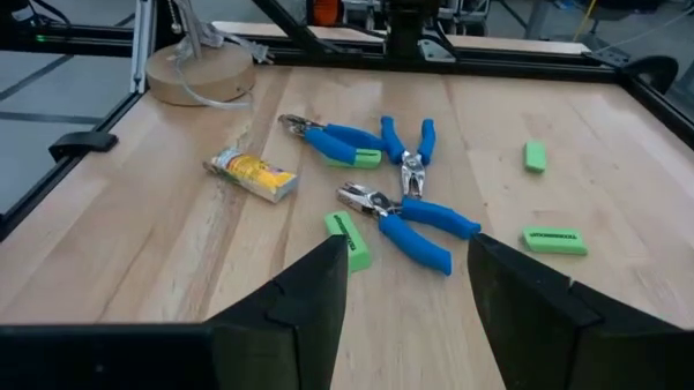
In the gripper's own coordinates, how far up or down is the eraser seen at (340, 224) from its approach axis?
9.1 centimetres down
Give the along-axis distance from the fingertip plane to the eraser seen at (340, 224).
19.9 centimetres
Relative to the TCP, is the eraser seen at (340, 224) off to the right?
no
